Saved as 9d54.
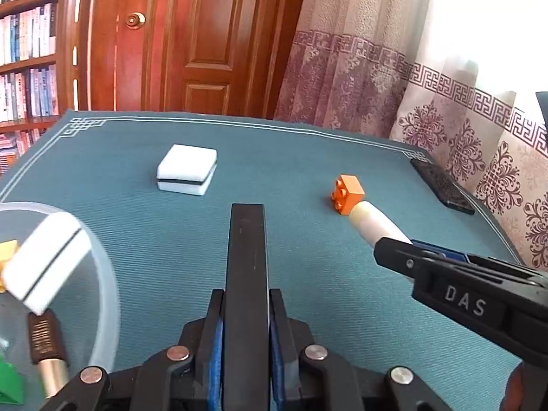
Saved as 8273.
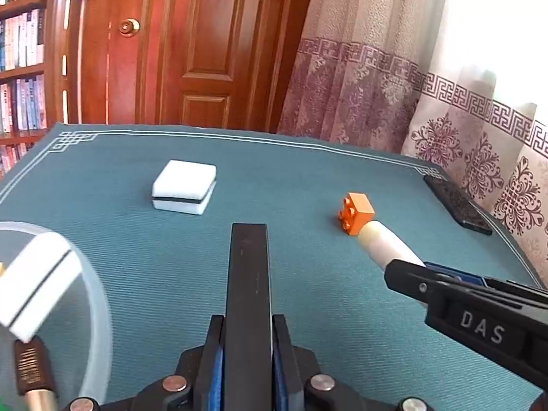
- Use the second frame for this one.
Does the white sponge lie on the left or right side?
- left
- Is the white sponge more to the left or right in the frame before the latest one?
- left
